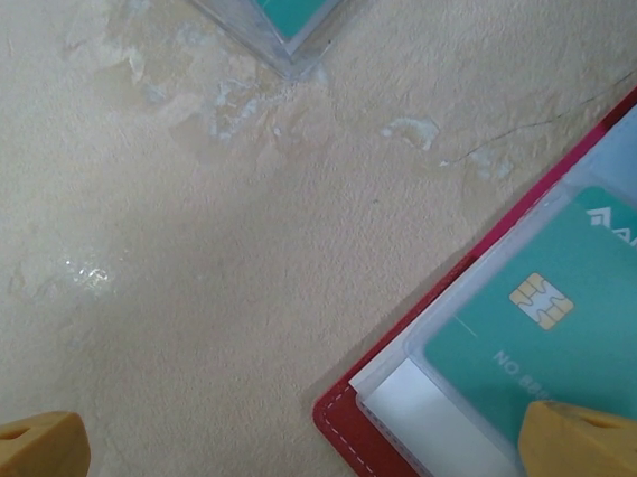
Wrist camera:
To line the gripper up with the teal card at (560, 327), it should move 2 in to the right and 1 in up.
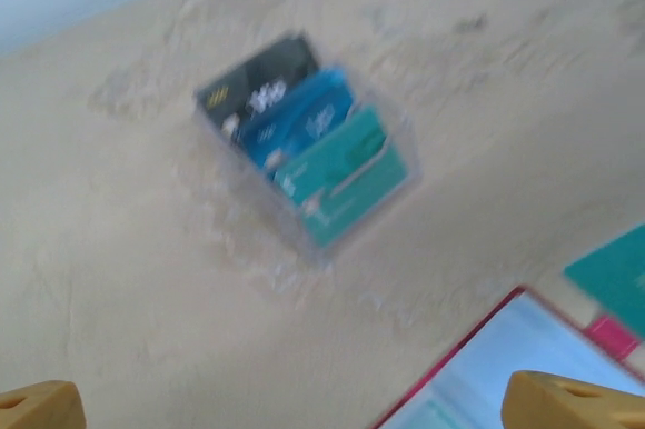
To line the gripper up with the blue VIP card at (317, 105), it should move 1 in to the right and 1 in up.
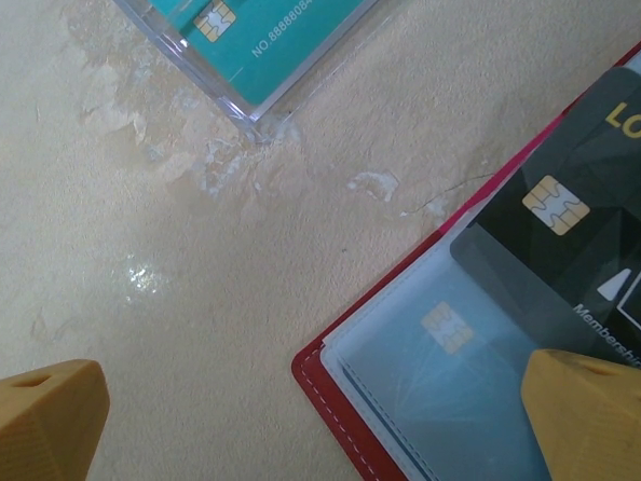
To line the gripper up with the teal card at (260, 22), it should move 1 in to the left and 3 in up.
